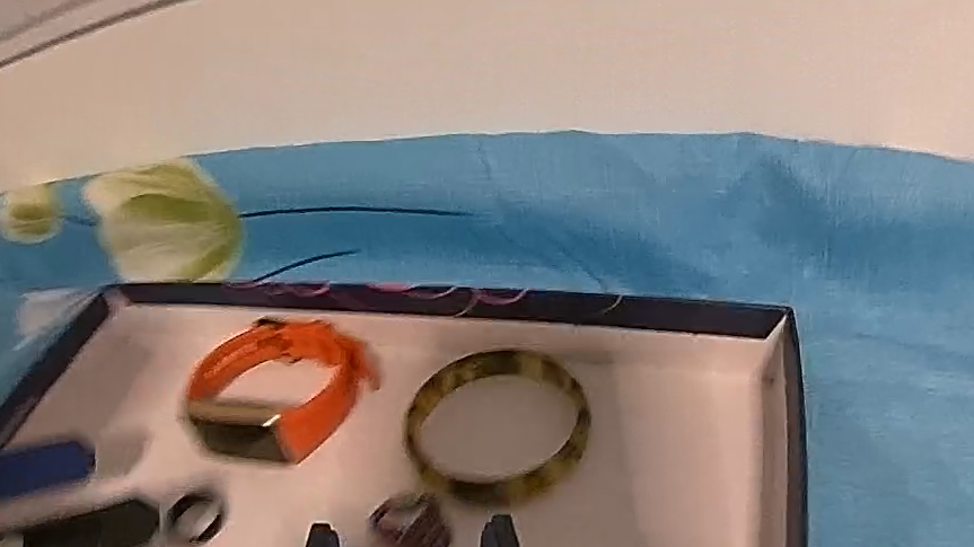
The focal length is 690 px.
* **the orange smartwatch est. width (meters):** 0.065
